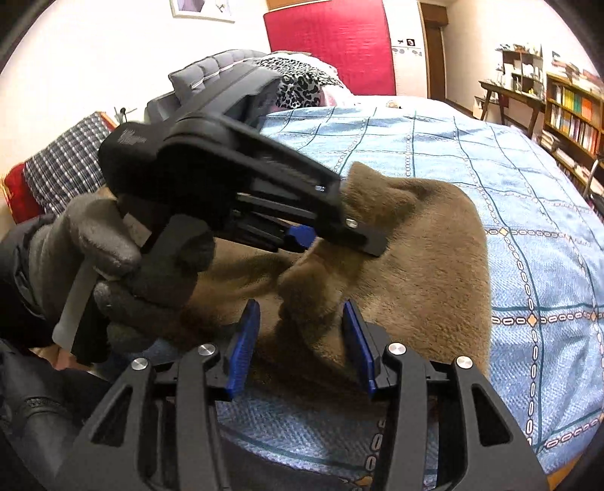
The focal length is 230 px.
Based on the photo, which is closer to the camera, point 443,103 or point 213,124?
point 213,124

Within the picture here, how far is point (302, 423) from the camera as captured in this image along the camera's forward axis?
11.8cm

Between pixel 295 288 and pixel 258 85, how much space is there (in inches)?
4.72

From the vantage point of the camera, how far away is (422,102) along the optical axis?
169.4 centimetres

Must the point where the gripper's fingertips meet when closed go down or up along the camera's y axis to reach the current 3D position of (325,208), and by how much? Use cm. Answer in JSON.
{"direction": "up", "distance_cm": 5.4}

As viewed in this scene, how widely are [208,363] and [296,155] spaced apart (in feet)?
0.282

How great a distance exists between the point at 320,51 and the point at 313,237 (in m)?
3.637

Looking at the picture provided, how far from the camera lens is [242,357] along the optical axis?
0.083 meters

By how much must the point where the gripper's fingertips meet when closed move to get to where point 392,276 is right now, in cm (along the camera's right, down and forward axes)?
(5.6, -1.9, 0.5)

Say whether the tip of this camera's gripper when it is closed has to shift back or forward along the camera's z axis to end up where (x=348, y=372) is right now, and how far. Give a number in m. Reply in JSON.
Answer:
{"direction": "back", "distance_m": 0.028}

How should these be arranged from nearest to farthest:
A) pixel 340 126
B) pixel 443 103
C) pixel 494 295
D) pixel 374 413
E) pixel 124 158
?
pixel 124 158 < pixel 374 413 < pixel 494 295 < pixel 340 126 < pixel 443 103

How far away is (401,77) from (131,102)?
3461 millimetres

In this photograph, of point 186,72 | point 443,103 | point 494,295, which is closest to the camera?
point 494,295

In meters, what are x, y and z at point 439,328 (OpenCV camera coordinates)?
(0.074, 0.043, 0.101)

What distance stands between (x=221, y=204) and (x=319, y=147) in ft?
1.475

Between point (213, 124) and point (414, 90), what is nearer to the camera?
point (213, 124)

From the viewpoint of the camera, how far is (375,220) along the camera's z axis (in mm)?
159

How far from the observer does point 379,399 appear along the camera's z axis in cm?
6.3

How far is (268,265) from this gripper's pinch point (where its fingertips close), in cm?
6.5

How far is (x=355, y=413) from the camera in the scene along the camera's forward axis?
117 mm

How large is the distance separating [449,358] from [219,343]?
10.7cm

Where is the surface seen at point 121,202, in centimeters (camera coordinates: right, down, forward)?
(-9.5, -2.4, 9.5)

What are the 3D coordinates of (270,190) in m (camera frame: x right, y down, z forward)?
(-0.013, -0.025, 0.101)

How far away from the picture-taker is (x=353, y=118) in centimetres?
57.8

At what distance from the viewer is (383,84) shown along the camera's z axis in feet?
8.363

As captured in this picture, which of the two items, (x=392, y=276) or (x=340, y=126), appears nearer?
(x=392, y=276)

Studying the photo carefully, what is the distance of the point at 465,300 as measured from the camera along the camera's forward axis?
0.101 m
